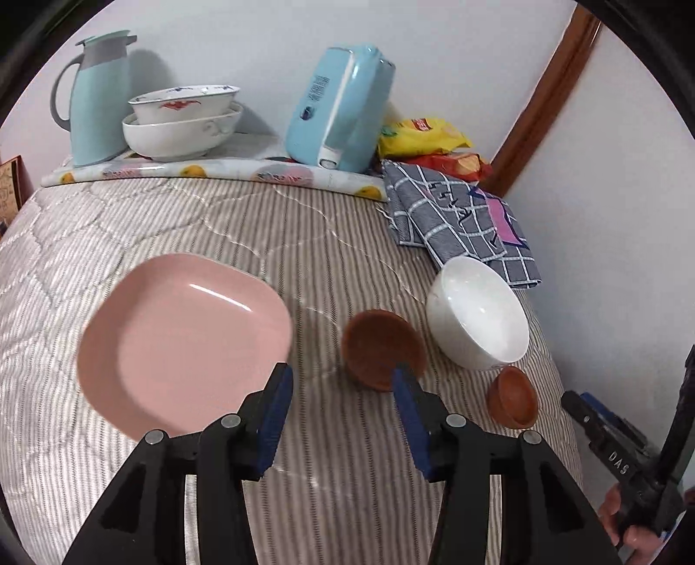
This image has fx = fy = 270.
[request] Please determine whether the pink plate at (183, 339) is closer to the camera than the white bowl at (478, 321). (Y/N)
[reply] Y
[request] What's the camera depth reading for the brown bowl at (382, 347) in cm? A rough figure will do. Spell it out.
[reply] Twenty-two centimetres
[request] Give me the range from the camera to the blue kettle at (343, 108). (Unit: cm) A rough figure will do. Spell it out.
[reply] Twenty-five centimetres
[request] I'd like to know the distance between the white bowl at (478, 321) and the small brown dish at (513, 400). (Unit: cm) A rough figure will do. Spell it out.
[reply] Ten centimetres
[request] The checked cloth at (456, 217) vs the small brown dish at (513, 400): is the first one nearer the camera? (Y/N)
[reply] N
